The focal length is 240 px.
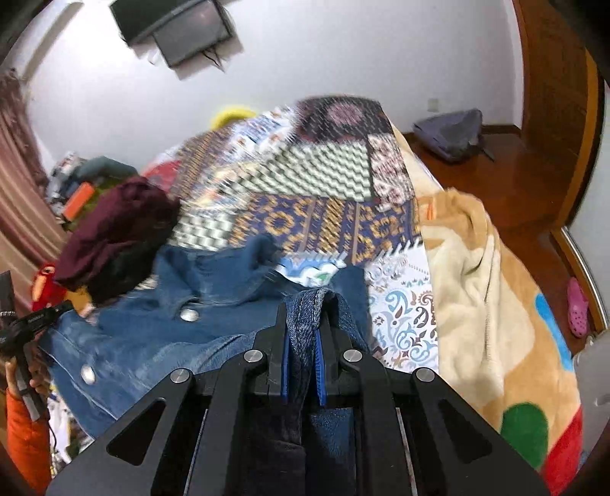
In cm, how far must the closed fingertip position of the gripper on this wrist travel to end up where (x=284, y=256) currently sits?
18.9

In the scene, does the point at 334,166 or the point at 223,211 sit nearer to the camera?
the point at 223,211

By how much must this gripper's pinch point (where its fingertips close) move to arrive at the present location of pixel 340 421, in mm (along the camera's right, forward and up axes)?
(20, -38, -45)

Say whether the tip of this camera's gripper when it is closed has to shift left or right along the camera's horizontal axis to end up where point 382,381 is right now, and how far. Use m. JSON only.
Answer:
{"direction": "right", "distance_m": 0.026}

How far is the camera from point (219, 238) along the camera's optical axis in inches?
13.60

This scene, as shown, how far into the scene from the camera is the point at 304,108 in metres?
0.552

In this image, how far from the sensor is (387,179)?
37.5cm

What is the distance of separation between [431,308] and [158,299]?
33.7cm

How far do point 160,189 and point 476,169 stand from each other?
4.746 ft

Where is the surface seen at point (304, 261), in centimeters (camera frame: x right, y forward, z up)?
(0.9, 30.4, -1.1)

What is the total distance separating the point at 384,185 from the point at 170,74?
1383 millimetres

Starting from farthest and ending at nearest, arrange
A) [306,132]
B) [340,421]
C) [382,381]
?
[306,132] > [340,421] > [382,381]

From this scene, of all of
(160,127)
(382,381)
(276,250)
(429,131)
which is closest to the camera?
(382,381)

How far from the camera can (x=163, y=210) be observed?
375 mm

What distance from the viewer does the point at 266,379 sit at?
0.235 feet

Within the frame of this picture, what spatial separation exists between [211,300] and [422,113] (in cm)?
159.1

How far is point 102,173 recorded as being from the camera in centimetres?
112.2

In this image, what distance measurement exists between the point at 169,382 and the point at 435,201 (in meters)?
0.320

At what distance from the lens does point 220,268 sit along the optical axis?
29.9 cm

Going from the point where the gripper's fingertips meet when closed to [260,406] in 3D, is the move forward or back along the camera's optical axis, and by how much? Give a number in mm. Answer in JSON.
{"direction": "back", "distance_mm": 62}

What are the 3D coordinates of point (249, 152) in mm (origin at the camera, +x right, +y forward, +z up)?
(-118, 527, 243)

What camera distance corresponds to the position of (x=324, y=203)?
36.2 cm

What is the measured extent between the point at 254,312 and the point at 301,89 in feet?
4.264

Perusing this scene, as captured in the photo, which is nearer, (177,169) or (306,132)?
(306,132)

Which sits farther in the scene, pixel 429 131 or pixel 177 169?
pixel 429 131

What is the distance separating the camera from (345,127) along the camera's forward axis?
1.663 feet

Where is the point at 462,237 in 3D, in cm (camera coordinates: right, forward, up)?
(17.8, 20.9, 1.7)
